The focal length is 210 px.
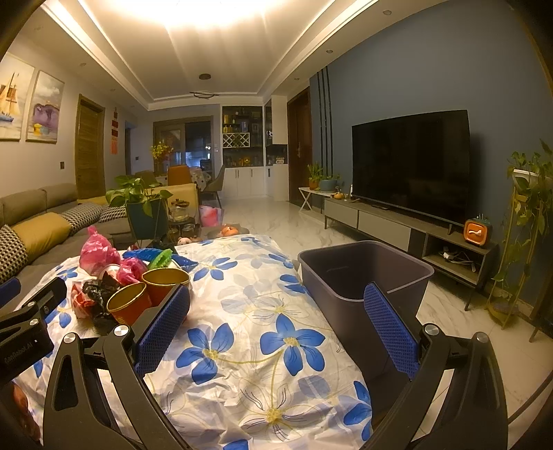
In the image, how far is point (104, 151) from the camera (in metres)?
2.654

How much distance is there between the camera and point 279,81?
340.8 cm

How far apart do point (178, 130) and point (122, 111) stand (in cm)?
157.1

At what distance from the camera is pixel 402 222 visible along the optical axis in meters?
1.456

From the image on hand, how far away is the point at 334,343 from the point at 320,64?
11.742 feet

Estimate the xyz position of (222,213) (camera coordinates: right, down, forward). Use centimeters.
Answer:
(-66.9, -16.4, 259.5)

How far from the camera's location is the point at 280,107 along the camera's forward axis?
4295mm

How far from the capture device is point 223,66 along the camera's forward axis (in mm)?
2870

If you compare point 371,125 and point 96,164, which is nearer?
point 371,125

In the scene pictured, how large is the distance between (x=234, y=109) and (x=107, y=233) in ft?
14.367

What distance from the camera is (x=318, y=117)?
10.260ft

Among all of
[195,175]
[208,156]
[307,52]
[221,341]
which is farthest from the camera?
[208,156]

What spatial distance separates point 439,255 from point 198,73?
14.258 ft

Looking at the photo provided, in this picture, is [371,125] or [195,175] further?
[195,175]

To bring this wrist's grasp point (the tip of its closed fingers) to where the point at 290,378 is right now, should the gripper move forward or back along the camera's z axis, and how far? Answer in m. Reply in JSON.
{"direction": "forward", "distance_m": 0.089}

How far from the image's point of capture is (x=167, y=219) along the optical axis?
2.645 feet

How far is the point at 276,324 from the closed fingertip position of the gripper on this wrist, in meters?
0.198

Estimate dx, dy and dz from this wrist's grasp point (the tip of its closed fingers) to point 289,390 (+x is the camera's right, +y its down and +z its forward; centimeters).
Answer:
(1.5, 16.2, 7.4)

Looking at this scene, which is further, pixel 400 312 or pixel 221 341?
pixel 221 341

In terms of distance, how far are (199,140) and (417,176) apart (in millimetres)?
4722

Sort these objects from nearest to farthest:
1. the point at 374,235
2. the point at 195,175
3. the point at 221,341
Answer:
the point at 221,341 → the point at 374,235 → the point at 195,175

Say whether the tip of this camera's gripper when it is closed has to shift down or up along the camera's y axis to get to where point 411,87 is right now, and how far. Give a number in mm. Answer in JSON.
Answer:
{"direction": "up", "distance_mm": 1304}

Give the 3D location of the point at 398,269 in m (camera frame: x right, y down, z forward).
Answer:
(0.277, 0.095, 0.423)

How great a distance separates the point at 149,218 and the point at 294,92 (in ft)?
14.013

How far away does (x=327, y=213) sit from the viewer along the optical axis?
252.3 cm

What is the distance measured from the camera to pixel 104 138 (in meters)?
2.603

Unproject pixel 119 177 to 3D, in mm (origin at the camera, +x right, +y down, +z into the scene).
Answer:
(-603, -189, 647)
